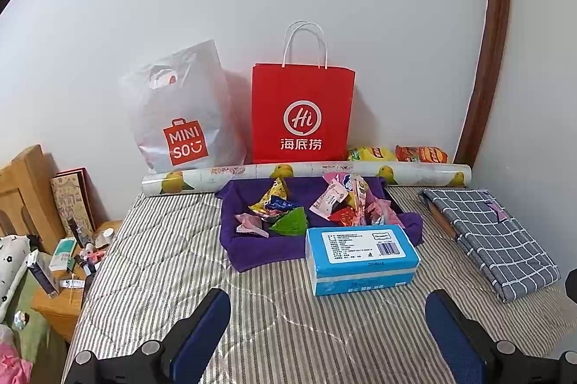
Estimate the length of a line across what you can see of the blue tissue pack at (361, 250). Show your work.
Physical size ≈ 9.9 cm
Edges: (360, 226), (365, 290)
Size in the image = √((365 - 360)² + (290 - 226)²) = 64 px
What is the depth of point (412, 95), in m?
0.712
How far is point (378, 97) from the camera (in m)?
0.697
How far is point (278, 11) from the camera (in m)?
0.497
